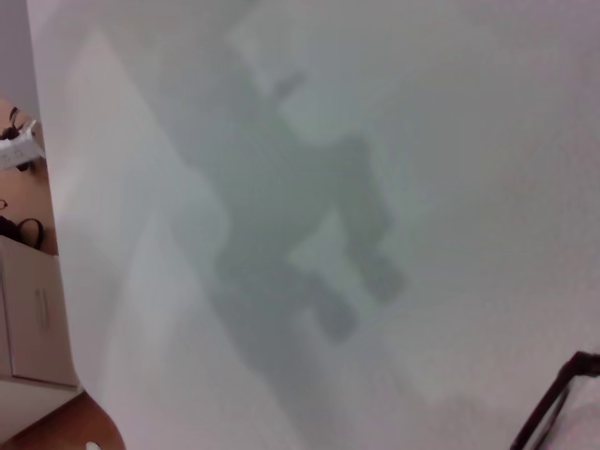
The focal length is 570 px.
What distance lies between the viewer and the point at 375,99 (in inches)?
11.84

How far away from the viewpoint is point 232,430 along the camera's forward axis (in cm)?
26.0

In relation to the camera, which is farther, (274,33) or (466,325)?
(274,33)

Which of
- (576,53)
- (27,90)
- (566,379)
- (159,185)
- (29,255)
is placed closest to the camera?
(566,379)

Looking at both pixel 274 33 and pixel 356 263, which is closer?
pixel 356 263

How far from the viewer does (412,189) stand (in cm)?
27.0

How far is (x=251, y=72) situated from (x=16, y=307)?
91.4cm

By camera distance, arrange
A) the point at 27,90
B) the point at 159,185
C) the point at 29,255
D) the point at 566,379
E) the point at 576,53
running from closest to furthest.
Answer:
the point at 566,379, the point at 576,53, the point at 159,185, the point at 27,90, the point at 29,255

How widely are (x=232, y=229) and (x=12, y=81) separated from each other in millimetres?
485

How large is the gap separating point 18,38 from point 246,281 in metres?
0.48

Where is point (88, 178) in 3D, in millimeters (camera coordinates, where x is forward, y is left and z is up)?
(363, 138, 31)

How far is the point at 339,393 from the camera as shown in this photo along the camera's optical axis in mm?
247

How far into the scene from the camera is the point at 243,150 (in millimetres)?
322

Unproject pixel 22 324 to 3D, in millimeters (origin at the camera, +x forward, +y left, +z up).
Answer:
(1054, 521, -179)

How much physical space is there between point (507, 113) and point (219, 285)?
0.537ft

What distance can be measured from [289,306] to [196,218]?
80mm

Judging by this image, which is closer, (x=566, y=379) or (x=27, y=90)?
(x=566, y=379)

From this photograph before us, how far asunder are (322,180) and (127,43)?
0.20 metres

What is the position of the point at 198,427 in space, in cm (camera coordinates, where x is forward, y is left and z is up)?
(26.8, 5.1, -9.4)

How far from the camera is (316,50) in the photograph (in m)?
0.33

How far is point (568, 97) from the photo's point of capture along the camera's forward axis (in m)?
0.26

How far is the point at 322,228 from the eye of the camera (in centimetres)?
28.1

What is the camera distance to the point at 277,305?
0.28 metres
